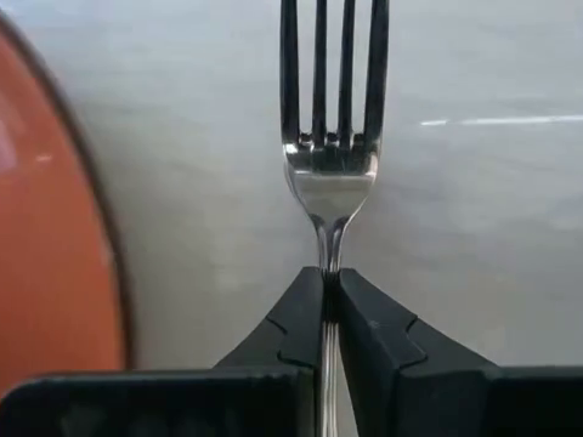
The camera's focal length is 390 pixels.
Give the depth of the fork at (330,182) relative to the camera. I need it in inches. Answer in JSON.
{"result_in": 4.0}
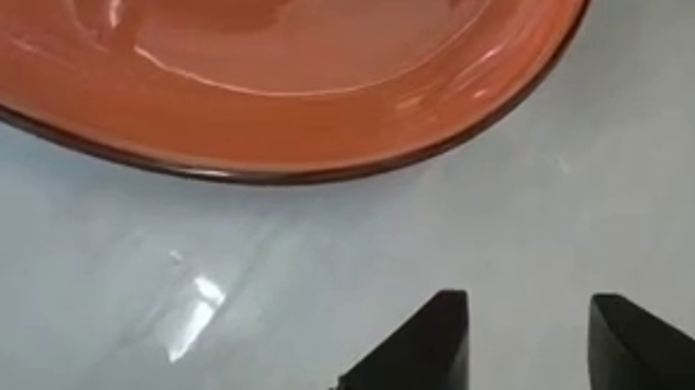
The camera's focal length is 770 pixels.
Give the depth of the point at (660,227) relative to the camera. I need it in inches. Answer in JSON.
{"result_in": 11.6}
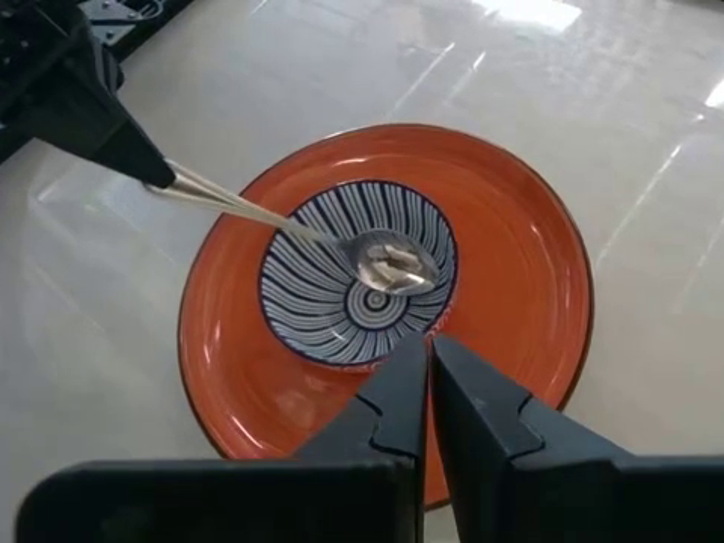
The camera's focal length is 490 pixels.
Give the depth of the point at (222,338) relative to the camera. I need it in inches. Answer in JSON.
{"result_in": 13.6}
